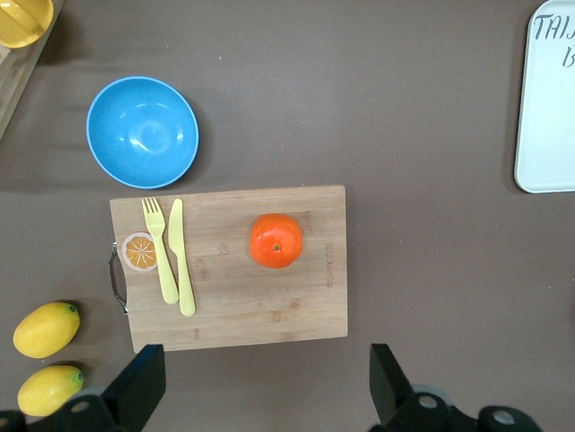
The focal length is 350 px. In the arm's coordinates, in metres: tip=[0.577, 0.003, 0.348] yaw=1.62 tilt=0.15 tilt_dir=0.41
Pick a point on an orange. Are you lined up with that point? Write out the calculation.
Orange: at (276, 239)
Spot straight below the gripper: (269, 208)
Offset right in the picture: about 0.008 m
Offset up in the picture: about -0.028 m
Picture right, in the arm's axes = (cos(yaw), sin(yaw)) = (cos(1.62), sin(1.62)) = (-0.049, 0.999)
Picture up, in the arm's axes = (-sin(yaw), cos(yaw)) = (-0.999, -0.049)
Move = offset right * picture right + offset up * picture up = 0.008 * (-0.049, 0.999) + (-0.028) * (-0.999, -0.049) = (0.028, 0.009) m
Target = tip + move = (0.577, 0.003) + (0.028, 0.009) = (0.605, 0.012) m
Distance to move = sqrt(0.028^2 + 0.009^2) = 0.029 m
Lined up (within 0.02 m)? 0.029 >= 0.02, so no
